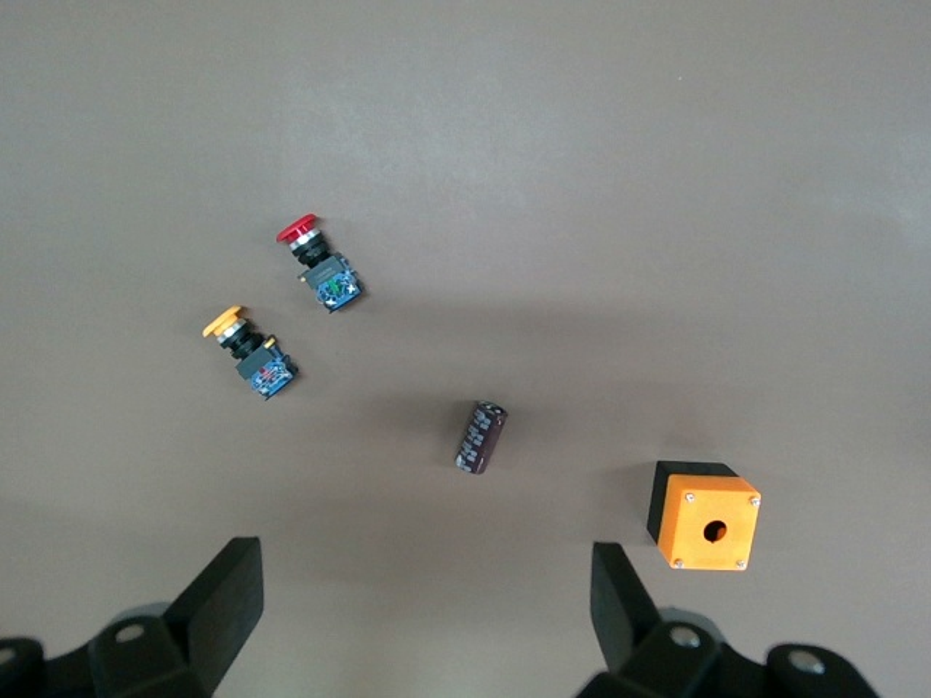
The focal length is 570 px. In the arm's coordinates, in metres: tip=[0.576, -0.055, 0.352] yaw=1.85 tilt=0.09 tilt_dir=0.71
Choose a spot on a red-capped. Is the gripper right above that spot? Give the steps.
Red-capped: pixel (301, 226)
Where the gripper would land: (438, 342)
Offset right in the image: about -0.109 m
Offset up in the image: about 0.103 m
Image right, in the arm's axes = (cos(yaw), sin(yaw)) = (cos(1.85), sin(1.85)) = (-0.276, 0.961)
Image up, in the arm's axes = (-sin(yaw), cos(yaw)) = (-0.961, -0.276)
Move = offset right * image right + offset up * image up = -0.109 * (-0.276, 0.961) + 0.103 * (-0.961, -0.276) = (-0.069, -0.133) m
Goal = tip + move = (0.576, -0.055) + (-0.069, -0.133) = (0.507, -0.188) m
Length of the move = sqrt((-0.069)^2 + (-0.133)^2) = 0.150 m
Lined up (within 0.02 m)? 0.150 >= 0.02, so no
